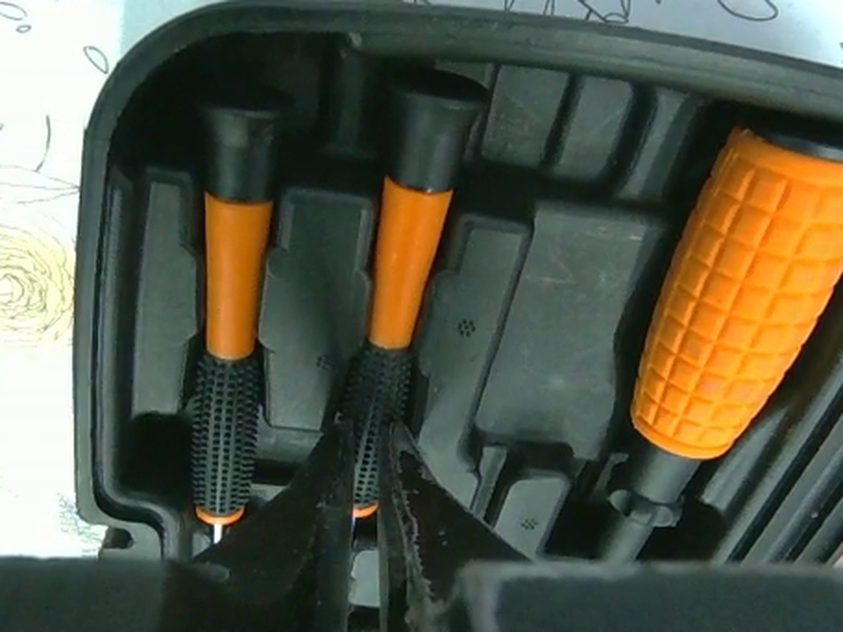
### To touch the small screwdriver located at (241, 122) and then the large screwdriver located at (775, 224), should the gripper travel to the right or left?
right

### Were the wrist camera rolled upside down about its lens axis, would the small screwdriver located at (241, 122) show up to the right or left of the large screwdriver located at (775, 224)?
right

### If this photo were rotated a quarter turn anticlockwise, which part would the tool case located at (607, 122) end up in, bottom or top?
top

